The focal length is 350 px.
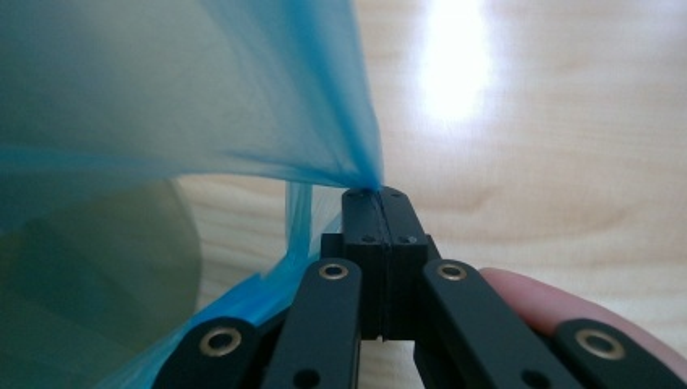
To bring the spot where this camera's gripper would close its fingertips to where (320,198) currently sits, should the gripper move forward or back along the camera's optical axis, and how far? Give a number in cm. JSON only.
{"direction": "forward", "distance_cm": 3.1}

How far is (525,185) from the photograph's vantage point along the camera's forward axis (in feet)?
0.487

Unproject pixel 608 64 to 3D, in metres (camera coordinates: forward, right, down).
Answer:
(0.196, 0.149, -0.073)

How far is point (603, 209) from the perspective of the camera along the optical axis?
13.9 cm

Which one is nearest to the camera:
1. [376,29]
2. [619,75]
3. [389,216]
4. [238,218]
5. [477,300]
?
[477,300]

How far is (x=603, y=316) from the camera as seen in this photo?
64 millimetres

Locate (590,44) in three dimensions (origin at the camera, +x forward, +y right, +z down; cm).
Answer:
(20.8, 14.8, -8.9)

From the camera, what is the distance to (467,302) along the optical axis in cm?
6.1

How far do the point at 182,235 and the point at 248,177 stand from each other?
0.038 m

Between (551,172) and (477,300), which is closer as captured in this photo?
(477,300)

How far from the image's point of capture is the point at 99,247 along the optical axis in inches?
5.09

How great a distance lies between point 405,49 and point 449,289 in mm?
185

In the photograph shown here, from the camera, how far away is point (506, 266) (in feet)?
0.415

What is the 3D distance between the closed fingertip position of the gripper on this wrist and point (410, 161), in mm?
57

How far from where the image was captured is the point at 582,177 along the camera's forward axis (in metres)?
0.149

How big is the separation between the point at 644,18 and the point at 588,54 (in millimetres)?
60

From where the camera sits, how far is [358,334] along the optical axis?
0.061m

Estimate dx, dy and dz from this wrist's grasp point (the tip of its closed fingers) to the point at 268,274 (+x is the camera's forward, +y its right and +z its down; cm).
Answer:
(0.1, -3.3, 1.9)

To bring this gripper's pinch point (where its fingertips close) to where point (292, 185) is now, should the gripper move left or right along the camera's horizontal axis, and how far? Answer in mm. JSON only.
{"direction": "left", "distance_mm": 30}

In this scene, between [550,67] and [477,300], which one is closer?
[477,300]

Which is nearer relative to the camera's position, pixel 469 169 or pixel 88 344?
pixel 88 344

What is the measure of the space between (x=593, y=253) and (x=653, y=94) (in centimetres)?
11.1

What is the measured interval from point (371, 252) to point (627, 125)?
0.163m

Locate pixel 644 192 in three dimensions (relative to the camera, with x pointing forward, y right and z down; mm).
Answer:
(143, 123, -1)

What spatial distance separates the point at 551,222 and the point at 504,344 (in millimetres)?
103

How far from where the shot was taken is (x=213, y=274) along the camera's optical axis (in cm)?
13.2

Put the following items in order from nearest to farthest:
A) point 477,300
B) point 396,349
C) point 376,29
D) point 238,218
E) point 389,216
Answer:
1. point 477,300
2. point 389,216
3. point 396,349
4. point 238,218
5. point 376,29
